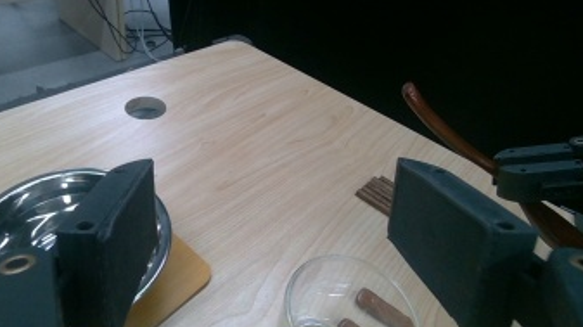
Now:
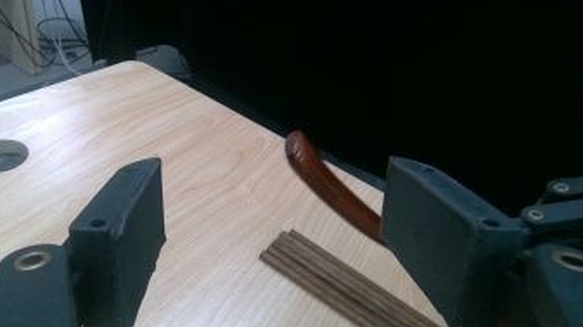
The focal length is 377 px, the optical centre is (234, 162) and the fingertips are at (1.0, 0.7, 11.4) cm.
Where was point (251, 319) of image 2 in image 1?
[352, 235]
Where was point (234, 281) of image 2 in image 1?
[336, 208]
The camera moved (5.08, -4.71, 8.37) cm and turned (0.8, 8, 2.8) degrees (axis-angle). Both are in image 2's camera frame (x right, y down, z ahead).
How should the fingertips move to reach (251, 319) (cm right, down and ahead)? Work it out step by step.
Match in image 1: (352, 235)
Lens distortion: small
With the camera's turn undone = (352, 235) rotated by (-0.8, -8, -2.8) degrees = (300, 234)
Shift in y = 234 - 319 = -85 px
Pixels from centre = 234 - 162 = 72 px
Depth = (focal length * move down - pixels from centre * move ahead) / shift = (377 * (-4.71) - 72 * 8.37) / (-85) = (-1775.67 - 602.64) / (-85) = -2378.31 / (-85) = 28.0 cm
Right of the camera = (x - centre x) * depth / focal length = (251 - 234) * 28.0 / 377 = 1.3 cm
Down from the camera = (y - centre y) * depth / focal length = (319 - 162) * 28.0 / 377 = 11.7 cm
Offset = (right, down, depth) - fingertips = (1.3, 11.7, 28.0) - (1.0, 0.7, 11.4) = (0.3, 11.0, 16.6) cm
Between the fingers? no
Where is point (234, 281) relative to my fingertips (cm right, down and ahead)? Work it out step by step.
Match in image 1: (336, 208)
Lens distortion: small
With the camera's turn undone = (336, 208) rotated by (-0.8, -8, -2.8) degrees = (284, 208)
Shift in y = 208 - 281 = -73 px
Pixels from centre = 208 - 162 = 46 px
Depth = (focal length * move down - pixels from centre * move ahead) / shift = (377 * (-4.71) - 46 * 8.37) / (-73) = (-1775.67 - 385.02) / (-73) = -2160.69 / (-73) = 29.6 cm
Right of the camera = (x - centre x) * depth / focal length = (234 - 234) * 29.6 / 377 = 0.0 cm
Down from the camera = (y - centre y) * depth / focal length = (281 - 162) * 29.6 / 377 = 9.3 cm
Offset = (right, down, depth) - fingertips = (0.0, 9.3, 29.6) - (1.0, 0.7, 11.4) = (-1.0, 8.6, 18.2) cm
Between the fingers? no
